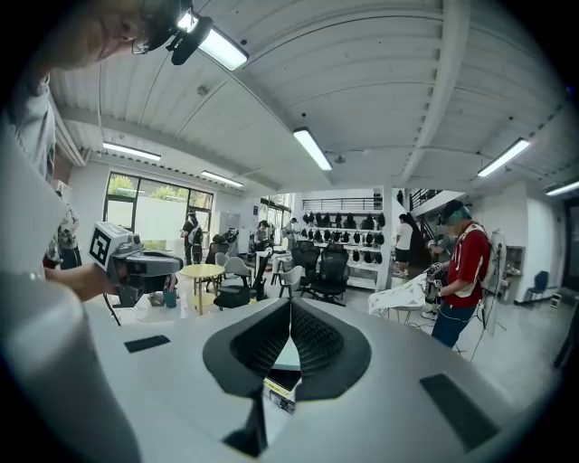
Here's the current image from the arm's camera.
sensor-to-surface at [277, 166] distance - 10.5 feet
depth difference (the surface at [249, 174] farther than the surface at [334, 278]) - 3.6 feet
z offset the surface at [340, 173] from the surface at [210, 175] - 1.5 feet
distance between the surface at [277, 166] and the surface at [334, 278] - 9.4 feet
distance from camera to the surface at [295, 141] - 7.1 feet
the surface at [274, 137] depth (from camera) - 6.9 feet
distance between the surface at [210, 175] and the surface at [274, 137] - 5.9 feet
